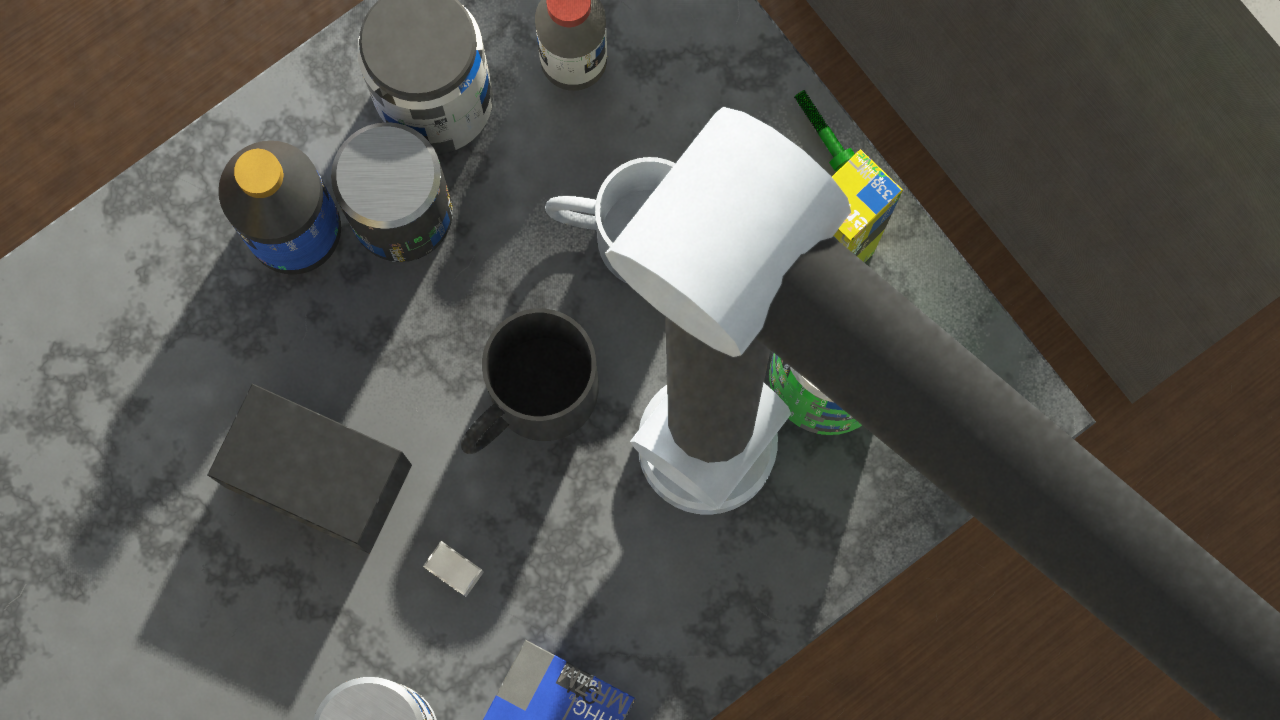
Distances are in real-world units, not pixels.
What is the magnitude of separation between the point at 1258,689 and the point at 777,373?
0.544m

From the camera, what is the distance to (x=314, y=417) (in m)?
1.523

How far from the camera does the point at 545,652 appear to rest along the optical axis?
1537mm

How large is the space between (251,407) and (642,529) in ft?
0.934

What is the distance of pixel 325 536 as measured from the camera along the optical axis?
1.580 m

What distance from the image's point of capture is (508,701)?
5.023ft

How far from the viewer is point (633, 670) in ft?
5.130

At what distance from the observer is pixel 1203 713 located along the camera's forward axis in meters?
2.195

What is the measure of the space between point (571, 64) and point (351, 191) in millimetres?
185

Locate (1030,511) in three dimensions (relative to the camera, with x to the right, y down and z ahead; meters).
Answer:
(0.174, 0.068, 1.002)

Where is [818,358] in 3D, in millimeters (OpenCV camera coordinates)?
(78, -1, 978)

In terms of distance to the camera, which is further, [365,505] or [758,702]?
[758,702]

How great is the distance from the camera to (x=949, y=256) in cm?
161.6

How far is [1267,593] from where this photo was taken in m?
2.216

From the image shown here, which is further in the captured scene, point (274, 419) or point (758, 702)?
point (758, 702)

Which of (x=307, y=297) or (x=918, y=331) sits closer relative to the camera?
(x=918, y=331)

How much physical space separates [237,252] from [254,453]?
173 millimetres
